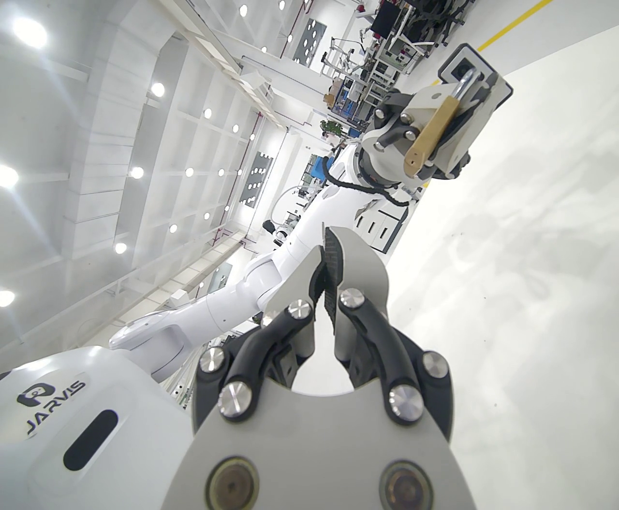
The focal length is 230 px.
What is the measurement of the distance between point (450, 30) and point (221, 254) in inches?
260.97

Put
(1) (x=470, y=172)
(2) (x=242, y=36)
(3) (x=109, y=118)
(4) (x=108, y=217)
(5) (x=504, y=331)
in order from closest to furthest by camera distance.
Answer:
(5) (x=504, y=331)
(1) (x=470, y=172)
(3) (x=109, y=118)
(4) (x=108, y=217)
(2) (x=242, y=36)

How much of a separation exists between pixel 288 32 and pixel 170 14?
374.7cm

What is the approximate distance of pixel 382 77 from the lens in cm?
511.4

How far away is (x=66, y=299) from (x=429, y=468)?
4997 mm

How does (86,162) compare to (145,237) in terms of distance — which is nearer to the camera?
(86,162)

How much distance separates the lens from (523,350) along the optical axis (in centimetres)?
24.4

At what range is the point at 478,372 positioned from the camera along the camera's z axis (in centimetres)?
28.6

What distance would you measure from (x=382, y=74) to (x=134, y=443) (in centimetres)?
652.5

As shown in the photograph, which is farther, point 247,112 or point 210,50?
point 247,112

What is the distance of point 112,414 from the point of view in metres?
0.251

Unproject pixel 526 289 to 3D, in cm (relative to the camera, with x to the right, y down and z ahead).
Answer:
(25.8, 5.6, 26.9)

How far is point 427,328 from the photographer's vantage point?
0.412m

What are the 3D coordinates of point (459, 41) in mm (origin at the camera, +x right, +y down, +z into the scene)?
(1800, -2504, 2667)

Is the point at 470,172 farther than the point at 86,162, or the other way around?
the point at 86,162

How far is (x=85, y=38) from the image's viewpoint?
202.4 cm

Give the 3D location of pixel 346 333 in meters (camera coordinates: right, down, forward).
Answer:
(0.013, 0.034, 0.088)

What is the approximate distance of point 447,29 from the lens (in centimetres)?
306.3

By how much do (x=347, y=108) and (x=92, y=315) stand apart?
6.814 meters

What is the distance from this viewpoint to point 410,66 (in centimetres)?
443.7

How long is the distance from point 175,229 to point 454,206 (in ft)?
19.022

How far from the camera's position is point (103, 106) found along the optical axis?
254.6cm

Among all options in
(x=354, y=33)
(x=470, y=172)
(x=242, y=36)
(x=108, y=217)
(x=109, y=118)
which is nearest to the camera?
(x=470, y=172)
